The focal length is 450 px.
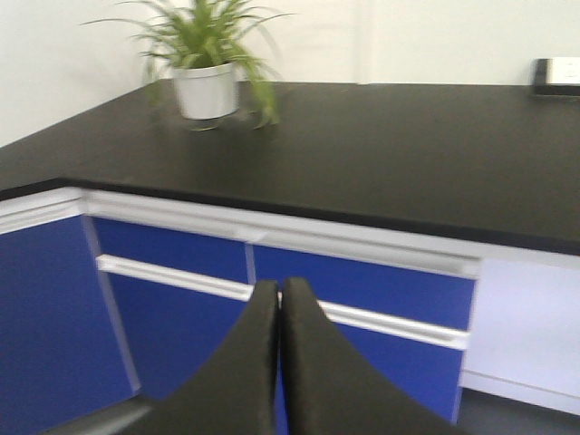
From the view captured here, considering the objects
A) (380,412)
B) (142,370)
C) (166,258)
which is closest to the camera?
(380,412)

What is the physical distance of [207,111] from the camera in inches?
44.19

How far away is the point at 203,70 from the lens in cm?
105.7

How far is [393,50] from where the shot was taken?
1234 millimetres

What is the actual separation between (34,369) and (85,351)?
0.374ft

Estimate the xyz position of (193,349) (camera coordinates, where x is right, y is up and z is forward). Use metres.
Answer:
(-0.190, -0.339, 1.003)

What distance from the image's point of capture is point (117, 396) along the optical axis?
1162mm

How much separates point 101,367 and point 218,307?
1.373ft

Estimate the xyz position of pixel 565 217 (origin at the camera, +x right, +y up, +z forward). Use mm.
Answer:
(395, -27, 620)

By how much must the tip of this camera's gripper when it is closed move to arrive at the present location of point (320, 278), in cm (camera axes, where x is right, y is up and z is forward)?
(7.1, -11.0, 64.9)

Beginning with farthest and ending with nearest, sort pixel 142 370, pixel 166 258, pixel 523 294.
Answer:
pixel 142 370
pixel 523 294
pixel 166 258

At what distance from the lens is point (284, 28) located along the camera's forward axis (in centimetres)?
133.0

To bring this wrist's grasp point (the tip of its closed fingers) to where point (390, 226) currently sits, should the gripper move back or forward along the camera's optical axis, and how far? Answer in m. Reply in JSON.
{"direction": "forward", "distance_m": 0.534}

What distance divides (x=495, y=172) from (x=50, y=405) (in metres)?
1.13

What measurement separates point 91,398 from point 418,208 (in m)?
0.96

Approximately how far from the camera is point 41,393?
1077 mm

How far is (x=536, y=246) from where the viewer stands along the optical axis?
57.9cm

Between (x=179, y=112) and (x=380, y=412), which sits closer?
(x=380, y=412)

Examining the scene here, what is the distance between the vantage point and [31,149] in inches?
40.94

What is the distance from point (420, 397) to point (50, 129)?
1062 millimetres

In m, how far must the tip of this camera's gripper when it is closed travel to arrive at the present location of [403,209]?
0.59

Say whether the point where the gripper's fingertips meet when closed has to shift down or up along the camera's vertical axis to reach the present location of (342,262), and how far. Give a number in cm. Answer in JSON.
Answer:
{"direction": "down", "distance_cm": 7.7}

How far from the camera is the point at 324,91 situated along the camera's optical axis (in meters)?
1.26

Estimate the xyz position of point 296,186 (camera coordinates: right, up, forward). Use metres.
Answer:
(0.031, 0.020, 0.775)

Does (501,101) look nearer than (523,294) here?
No

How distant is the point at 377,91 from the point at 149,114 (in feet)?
2.03

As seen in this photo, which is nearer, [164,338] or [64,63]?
[164,338]
